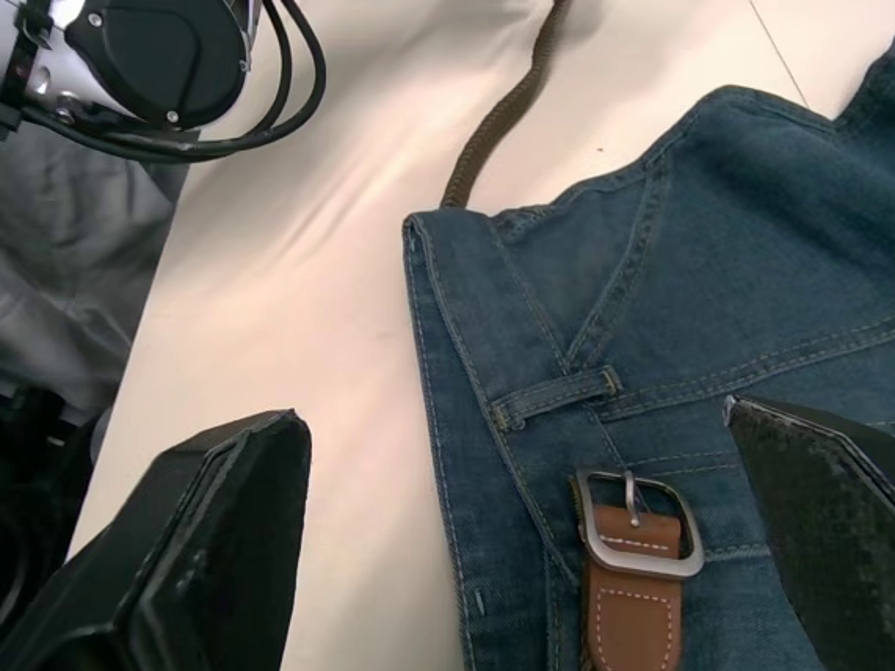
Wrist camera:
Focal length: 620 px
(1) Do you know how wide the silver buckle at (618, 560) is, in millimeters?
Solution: approx. 39 millimeters
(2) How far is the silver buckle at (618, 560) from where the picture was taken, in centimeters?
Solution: approx. 19.4 centimeters
